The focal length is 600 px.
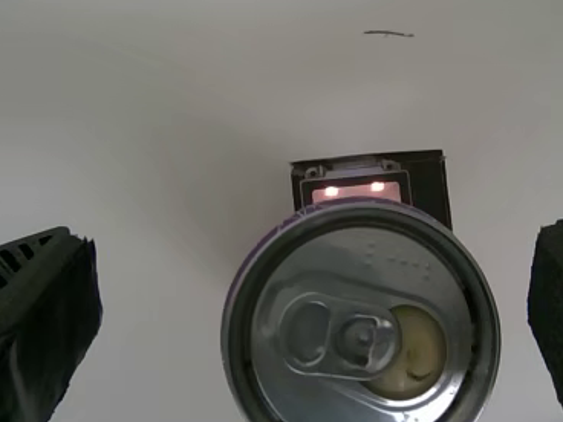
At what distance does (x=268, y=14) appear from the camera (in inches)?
10.82

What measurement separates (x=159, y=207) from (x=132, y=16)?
8.7 centimetres

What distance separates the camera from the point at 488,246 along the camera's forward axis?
269mm

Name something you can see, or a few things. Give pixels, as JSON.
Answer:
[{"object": "can", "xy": [326, 405]}]

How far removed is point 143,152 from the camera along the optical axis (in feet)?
0.90

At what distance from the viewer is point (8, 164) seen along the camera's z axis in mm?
274

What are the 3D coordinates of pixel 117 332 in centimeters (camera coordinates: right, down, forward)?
(-7.0, 5.2, 27.1)

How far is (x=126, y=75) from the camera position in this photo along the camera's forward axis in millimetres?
275

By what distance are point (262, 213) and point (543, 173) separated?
0.13 m

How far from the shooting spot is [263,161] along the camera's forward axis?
0.894 ft

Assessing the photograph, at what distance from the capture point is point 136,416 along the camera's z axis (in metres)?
0.27

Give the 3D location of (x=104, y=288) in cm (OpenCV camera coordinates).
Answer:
(-7.6, 3.3, 27.2)

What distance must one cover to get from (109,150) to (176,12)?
69 mm

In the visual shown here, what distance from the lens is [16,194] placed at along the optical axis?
27.4 centimetres

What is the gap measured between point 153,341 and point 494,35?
0.21 metres
